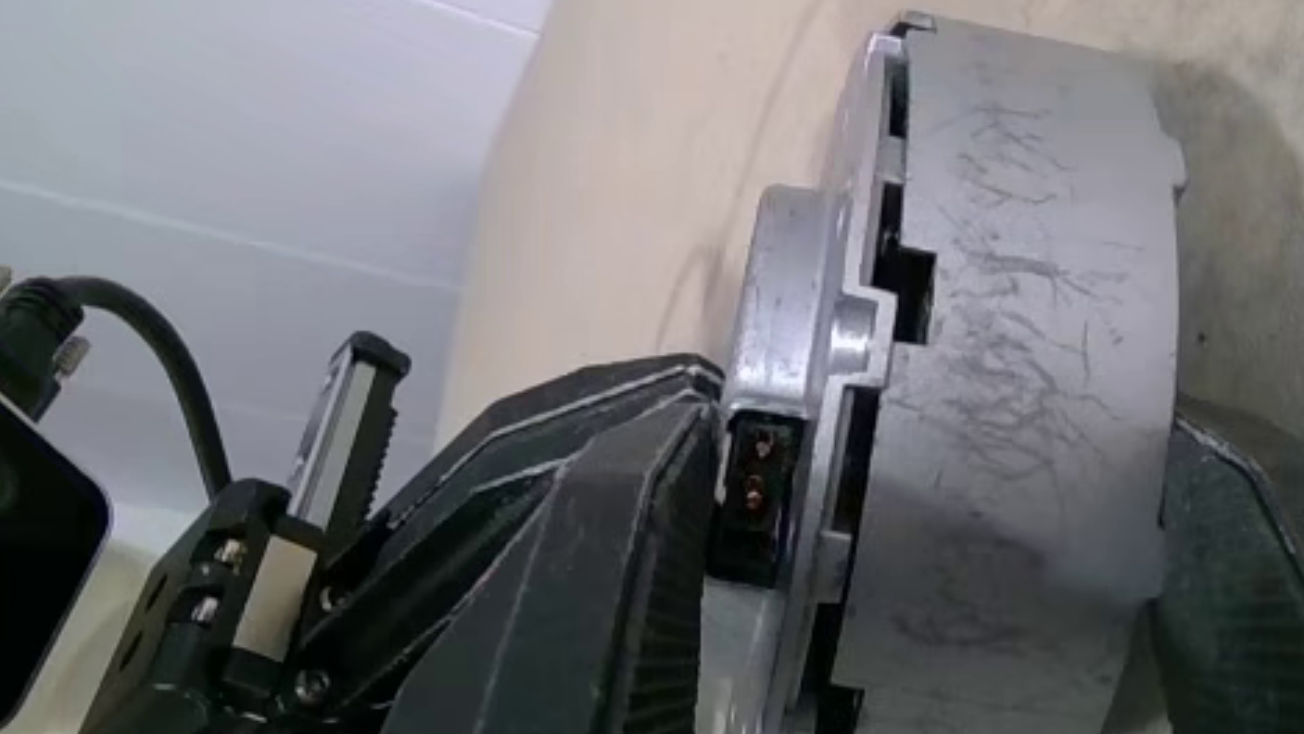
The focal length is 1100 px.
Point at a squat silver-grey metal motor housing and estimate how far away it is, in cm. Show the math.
Pixel: (960, 315)
Edges: (797, 439), (1164, 454)
Apparent size = sqrt((1164 - 797)^2 + (454 - 439)^2) = 367 px
Physical size ≈ 3.0 cm
Distance from the camera = focal length * physical size / apparent size = 1100 * 3.0 / 367 = 9.0 cm
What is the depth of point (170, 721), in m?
0.15
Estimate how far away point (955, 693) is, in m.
0.09
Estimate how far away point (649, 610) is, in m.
0.07
